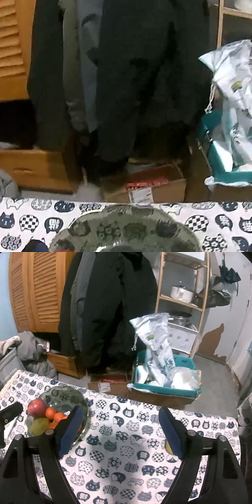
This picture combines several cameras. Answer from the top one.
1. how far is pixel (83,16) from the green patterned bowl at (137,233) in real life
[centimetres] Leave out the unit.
46.1
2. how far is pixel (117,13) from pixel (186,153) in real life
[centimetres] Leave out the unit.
51.4
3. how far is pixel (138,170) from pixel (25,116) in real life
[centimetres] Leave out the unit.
50.5
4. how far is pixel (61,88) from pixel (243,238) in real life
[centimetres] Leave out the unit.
52.7
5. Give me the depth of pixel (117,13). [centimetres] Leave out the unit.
48.2
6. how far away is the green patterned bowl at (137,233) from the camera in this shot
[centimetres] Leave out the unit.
37.3
